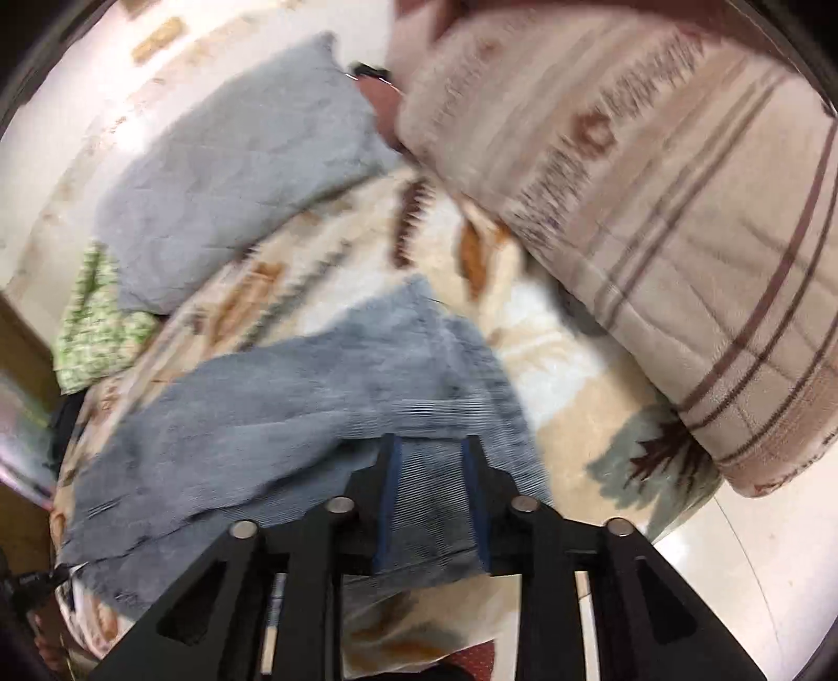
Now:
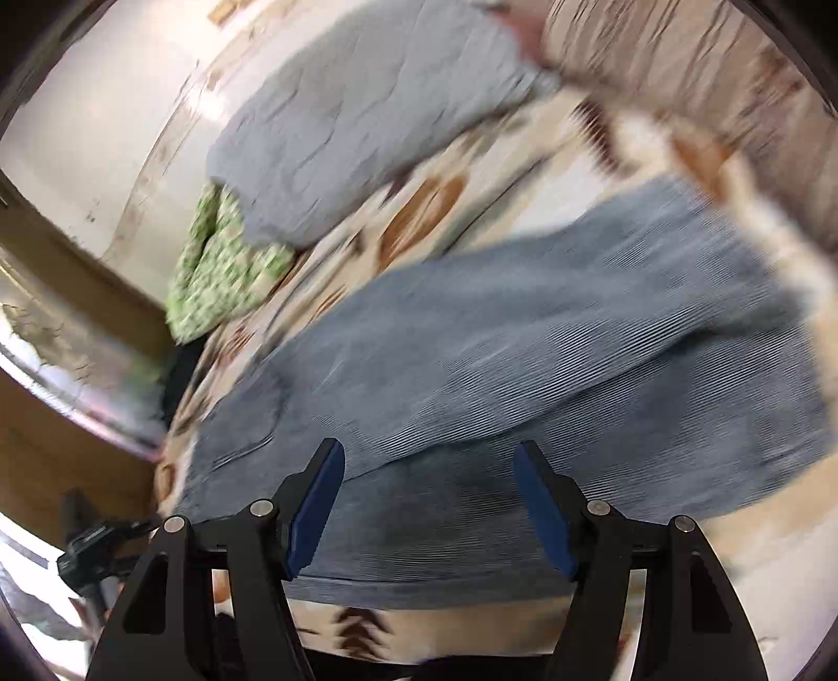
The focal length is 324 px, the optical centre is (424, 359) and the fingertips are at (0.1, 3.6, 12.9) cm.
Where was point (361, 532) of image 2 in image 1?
[183, 572]
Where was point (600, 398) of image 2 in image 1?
[307, 487]
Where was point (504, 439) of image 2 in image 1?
[244, 507]
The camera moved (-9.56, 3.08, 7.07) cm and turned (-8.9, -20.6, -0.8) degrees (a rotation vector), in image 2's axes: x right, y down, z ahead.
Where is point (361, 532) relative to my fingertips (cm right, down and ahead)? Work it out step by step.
Same point in image 1: (183, 572)
Lens distortion: too large to triangulate
Depth ≈ 19.5 cm
Right of the camera ≈ -4.3 cm
Down from the camera ≈ 11.8 cm
Offset = (right, down, depth) - fingertips = (-4.3, 11.8, 19.5) - (0.1, 3.6, 12.9) = (-4.4, 8.2, 6.6) cm
Between the fingers? no
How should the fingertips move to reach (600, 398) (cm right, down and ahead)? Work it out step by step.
Same point in image 1: (307, 487)
Lens distortion: too large to triangulate
Depth ≈ 14.4 cm
Right of the camera ≈ 8.8 cm
Down from the camera ≈ 2.0 cm
Offset = (right, down, depth) - fingertips = (8.8, 2.0, 14.4) - (0.1, 3.6, 12.9) = (8.7, -1.6, 1.5) cm
Between the fingers? no
